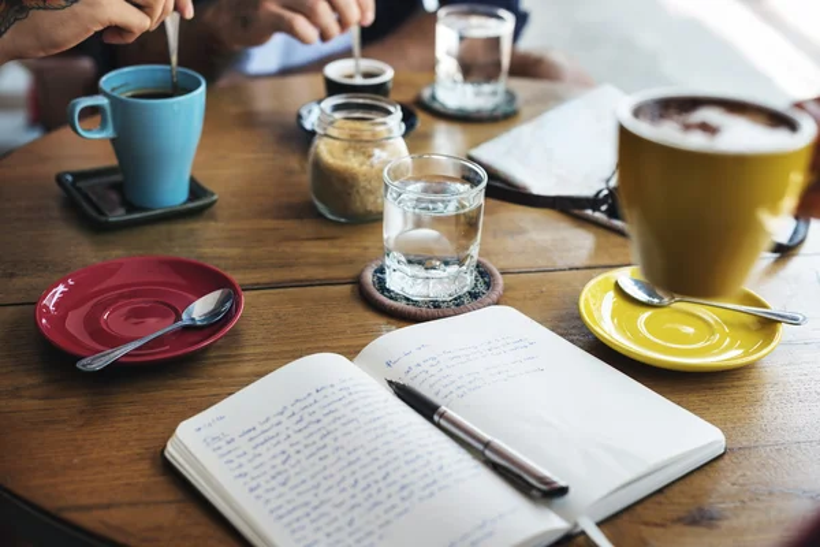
### Which is of larger size, the silver spoon at pixel 671,298 or the notebook page at pixel 540,399? Reply in plain English.
The notebook page is physically larger.

### Looking at the picture, what's the actual width of the black pen? Reply in plain English.
It measures about 1.1 cm.

### Is the black pen nearer to the camera than the silver spoon at pixel 671,298, or the other way round? Reply in plain English.
The black pen is in front.

### What is the real-world size of the black pen at its longest? Reply in plain English.
That's around 12.4 cm.

### What length does the red saucer at pixel 134,308 have? Reply in plain English.
Approximately 14.7 cm.

### Can you estimate how far the silver spoon at pixel 671,298 is from the red saucer at pixel 134,308? Reply in plain English.
Around 38.4 cm, point to point.

### From this vantage point, how far off is the yellow saucer at pixel 677,330? Reply in plain English.
Its depth is about 98.2 cm.

### I need the length of the yellow saucer at pixel 677,330. Reply in plain English.
Somewhere around 14.0 cm.

